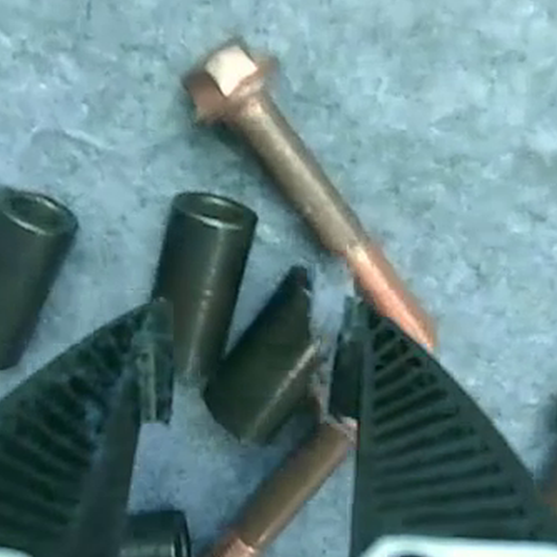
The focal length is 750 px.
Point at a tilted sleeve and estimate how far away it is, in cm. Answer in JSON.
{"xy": [267, 381], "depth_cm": 15.1}
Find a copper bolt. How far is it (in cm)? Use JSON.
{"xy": [275, 506], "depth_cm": 16.4}
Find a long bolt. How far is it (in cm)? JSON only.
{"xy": [312, 192], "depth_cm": 14.7}
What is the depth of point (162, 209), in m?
0.16
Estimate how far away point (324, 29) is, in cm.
14.8
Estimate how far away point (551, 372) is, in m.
0.16
